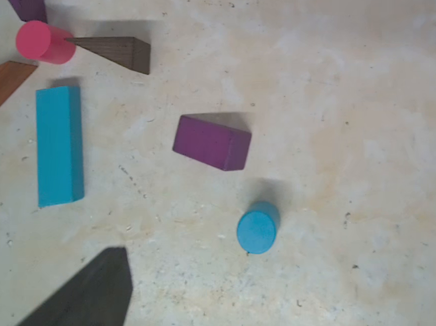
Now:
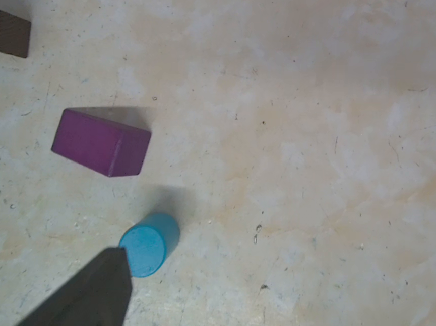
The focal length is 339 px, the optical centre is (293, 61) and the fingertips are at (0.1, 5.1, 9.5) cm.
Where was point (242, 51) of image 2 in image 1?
[324, 60]
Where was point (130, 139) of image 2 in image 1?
[236, 139]
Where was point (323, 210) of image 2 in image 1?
[404, 200]
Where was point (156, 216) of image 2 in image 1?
[261, 204]
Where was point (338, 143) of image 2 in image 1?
[416, 140]
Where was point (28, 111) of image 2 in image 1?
[153, 118]
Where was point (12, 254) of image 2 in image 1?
[147, 235]
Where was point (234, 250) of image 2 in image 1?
[327, 234]
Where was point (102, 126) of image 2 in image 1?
[214, 128]
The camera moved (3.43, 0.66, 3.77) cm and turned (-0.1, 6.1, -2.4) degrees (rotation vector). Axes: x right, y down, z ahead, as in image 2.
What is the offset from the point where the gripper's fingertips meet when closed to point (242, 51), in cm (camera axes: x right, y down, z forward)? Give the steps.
Match in image 1: (324, 60)
Lens distortion: small
Without the rotation = (324, 60) rotated by (0.1, -6.1, 2.4) degrees = (288, 60)
Disparity in x = 288 − 242 = 46 px
Pixels from centre = 288 − 293 = -5 px
Depth = (focal length × move right − pixels from centre × move ahead) / disparity = (339 × 3.43 − (-5) × 3.77) / 46 = (1162.77 − (-18.85)) / 46 = 1181.62 / 46 = 25.7 cm
Right of the camera = (x − centre x) × depth / focal length = (242 − 293) × 25.7 / 339 = -3.9 cm
Down from the camera = (y − centre y) × depth / focal length = (51 − 61) × 25.7 / 339 = -0.8 cm
Offset = (right, down, depth) − fingertips = (-3.9, -0.8, 25.7) − (0.1, 5.1, 9.5) = (-4.0, -5.9, 16.2) cm
Would closing now pinch that exact spot? no
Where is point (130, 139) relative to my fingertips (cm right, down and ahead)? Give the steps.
Match in image 1: (236, 139)
Lens distortion: small
Without the rotation = (236, 139) rotated by (0.1, -6.1, 2.4) degrees = (195, 137)
Disparity in x = 195 − 130 = 65 px
Pixels from centre = 195 − 293 = -98 px
Depth = (focal length × move right − pixels from centre × move ahead) / disparity = (339 × 3.43 − (-98) × 3.77) / 65 = (1162.77 − (-369.46)) / 65 = 1532.23 / 65 = 23.6 cm
Right of the camera ≈ -11.3 cm
Down from the camera ≈ 5.0 cm
Offset = (right, down, depth) − fingertips = (-11.3, 5.0, 23.6) − (0.1, 5.1, 9.5) = (-11.4, -0.1, 14.1) cm
Would closing now pinch that exact spot? no
